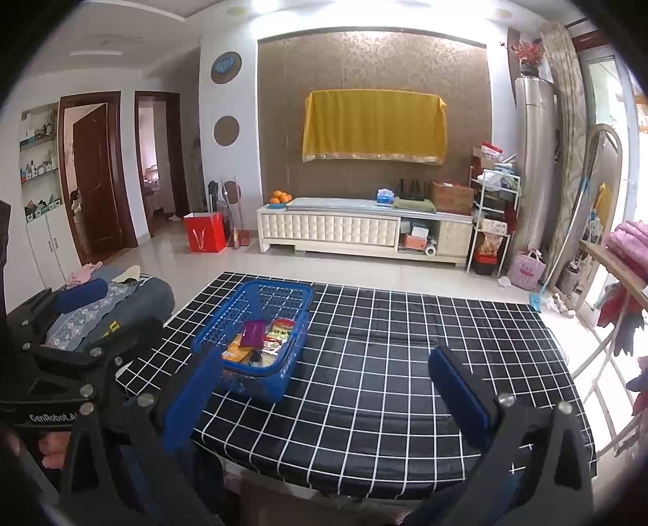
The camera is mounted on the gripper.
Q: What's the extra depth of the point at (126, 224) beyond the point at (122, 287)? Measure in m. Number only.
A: 1.56
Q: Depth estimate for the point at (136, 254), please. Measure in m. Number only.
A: 2.29
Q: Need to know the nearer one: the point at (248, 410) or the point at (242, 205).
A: point at (248, 410)
